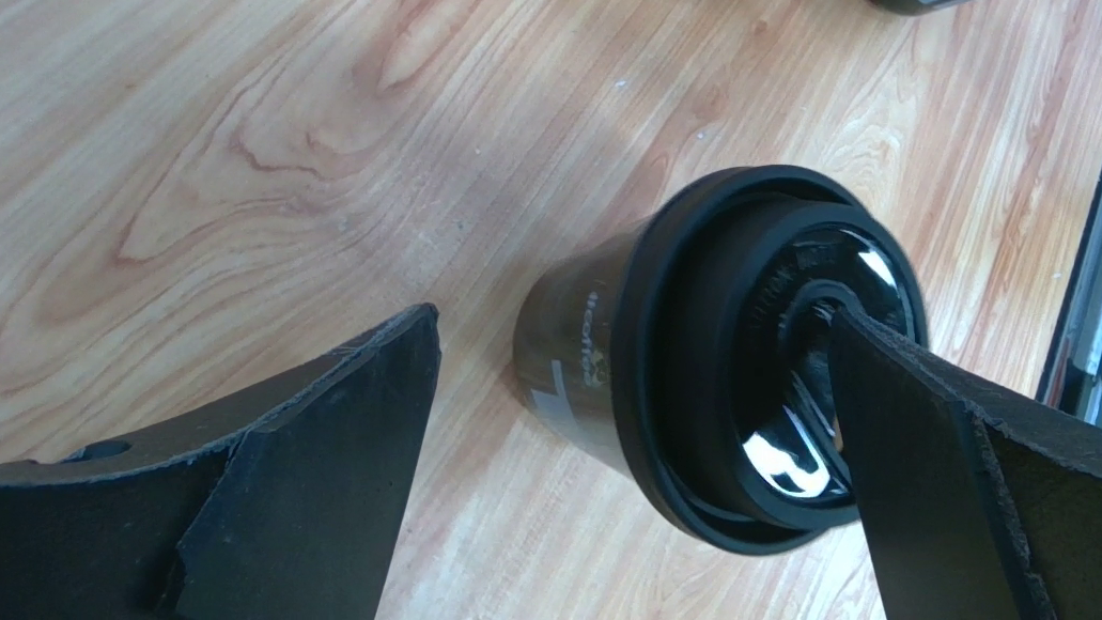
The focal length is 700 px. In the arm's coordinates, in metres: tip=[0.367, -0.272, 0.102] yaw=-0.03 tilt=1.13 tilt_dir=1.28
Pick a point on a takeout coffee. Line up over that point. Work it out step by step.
Takeout coffee: at (713, 363)
Going straight down, the gripper lands at: (632, 330)
Gap right in the image ≈ 0.010 m
Gap up in the image ≈ -0.007 m
Image right, in the arm's axes = (cos(yaw), sin(yaw)) = (cos(-0.03), sin(-0.03)) = (1.000, -0.030)
Image up, in the arm's axes = (-sin(yaw), cos(yaw)) = (0.030, 1.000)
Move = gap right × image right + gap up × image up = 0.010 × (1.000, -0.030) + (-0.007) × (0.030, 1.000) = (0.010, -0.007) m
Goal = tip + move = (0.367, -0.272) + (0.010, -0.007) = (0.377, -0.279) m
Length of the move = √(0.010² + (-0.007)²) = 0.012 m
Lined up to begin with (within 0.02 m)? 0.012 < 0.02, so yes
